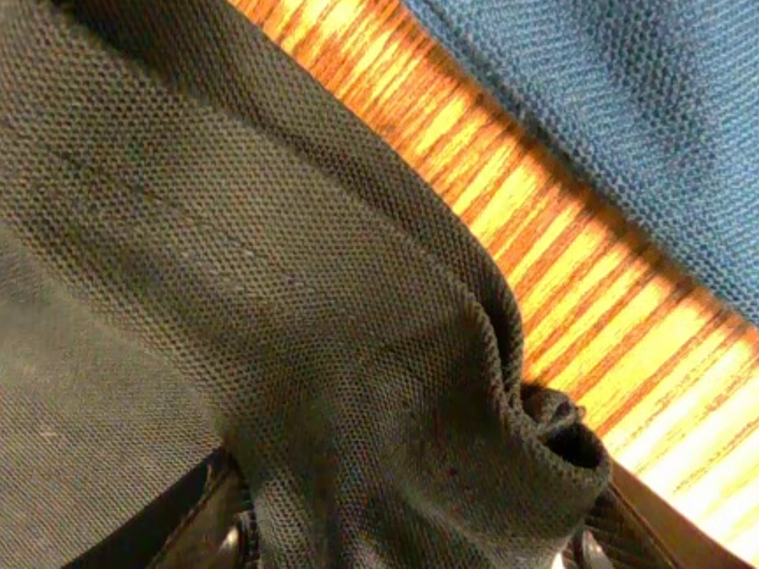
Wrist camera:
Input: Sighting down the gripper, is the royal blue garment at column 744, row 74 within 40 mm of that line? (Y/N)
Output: N
